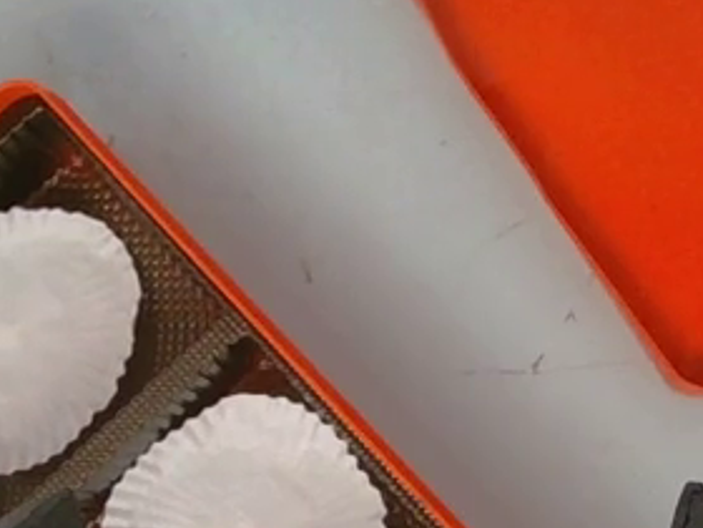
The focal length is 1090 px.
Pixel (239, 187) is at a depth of 0.403 metres.
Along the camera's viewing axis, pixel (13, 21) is 0.426 metres out.
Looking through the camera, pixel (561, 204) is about 0.390 metres away.
